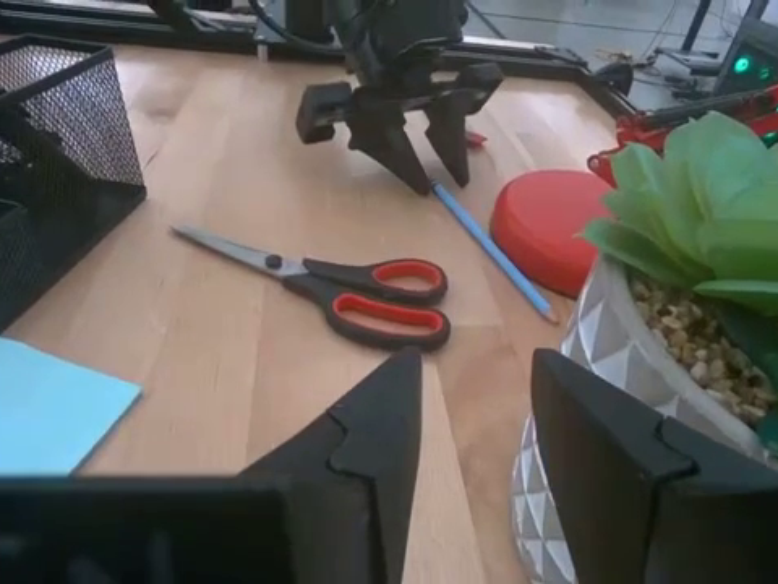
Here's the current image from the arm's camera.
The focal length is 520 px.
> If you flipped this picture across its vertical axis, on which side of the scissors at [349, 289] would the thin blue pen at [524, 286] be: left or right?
left
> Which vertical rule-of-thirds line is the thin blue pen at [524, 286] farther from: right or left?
left
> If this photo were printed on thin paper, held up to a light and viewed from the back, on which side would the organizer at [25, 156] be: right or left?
right
